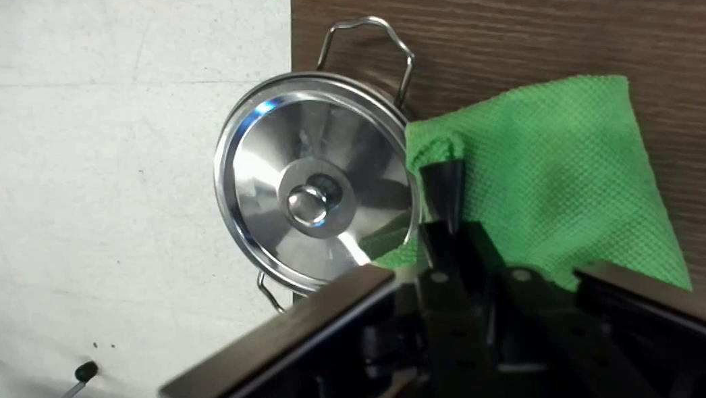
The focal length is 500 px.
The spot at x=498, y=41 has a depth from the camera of 206 mm.
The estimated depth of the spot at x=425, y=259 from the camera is 156 mm.
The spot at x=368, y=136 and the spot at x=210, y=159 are 1016 mm apart.
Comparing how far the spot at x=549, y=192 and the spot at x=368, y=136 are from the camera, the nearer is the spot at x=549, y=192.
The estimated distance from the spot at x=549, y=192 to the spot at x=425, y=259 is 53 mm.
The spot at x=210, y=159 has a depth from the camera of 1166 mm.
